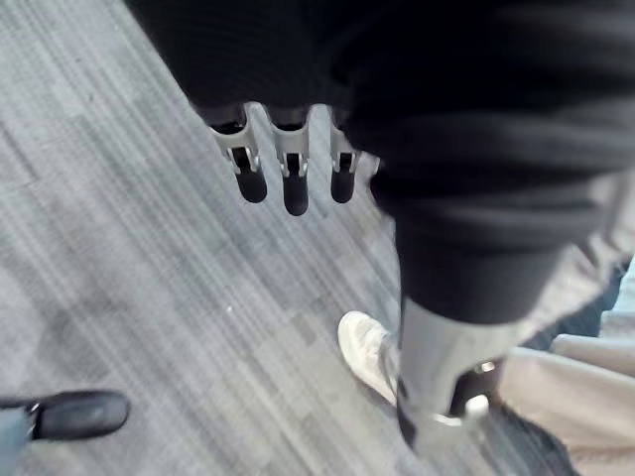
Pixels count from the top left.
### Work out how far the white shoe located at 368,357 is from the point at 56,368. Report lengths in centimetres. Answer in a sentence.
The distance separating the white shoe located at 368,357 and the point at 56,368 is roughly 53.0 centimetres.

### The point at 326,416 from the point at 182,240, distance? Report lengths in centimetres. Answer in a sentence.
distance from the point at 326,416 to the point at 182,240 is roughly 46.5 centimetres

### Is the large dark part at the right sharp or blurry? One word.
Blurry

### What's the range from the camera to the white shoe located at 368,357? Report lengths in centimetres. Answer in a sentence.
The distance between the lens and the white shoe located at 368,357 is 62.7 centimetres.

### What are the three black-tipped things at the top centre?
They are robot fingers with metallic joints.

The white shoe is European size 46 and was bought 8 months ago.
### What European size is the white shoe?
The white shoe is European size 46.

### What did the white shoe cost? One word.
Unknown

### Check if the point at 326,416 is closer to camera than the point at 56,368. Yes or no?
no

